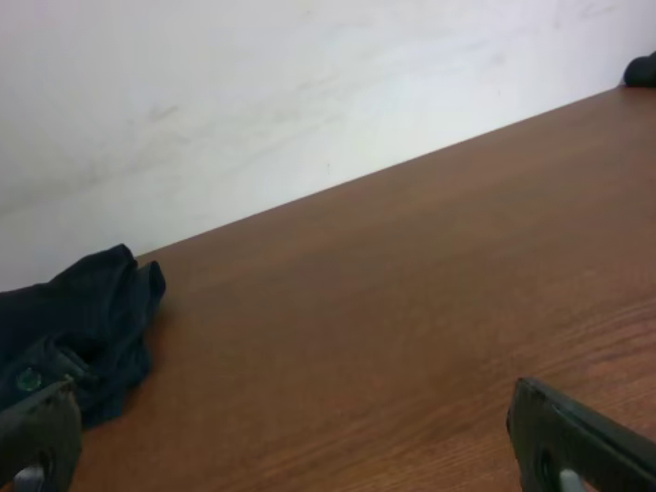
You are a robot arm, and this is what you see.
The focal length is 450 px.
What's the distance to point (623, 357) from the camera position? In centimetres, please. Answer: Depth: 29.0cm.
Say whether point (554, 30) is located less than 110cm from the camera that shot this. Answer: yes
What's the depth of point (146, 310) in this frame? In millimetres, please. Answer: Looks like 422mm.
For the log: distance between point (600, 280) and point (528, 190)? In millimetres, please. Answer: It's about 167mm.
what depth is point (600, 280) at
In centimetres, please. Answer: About 35.3cm from the camera.
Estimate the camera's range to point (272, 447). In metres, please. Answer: Maybe 0.291m.
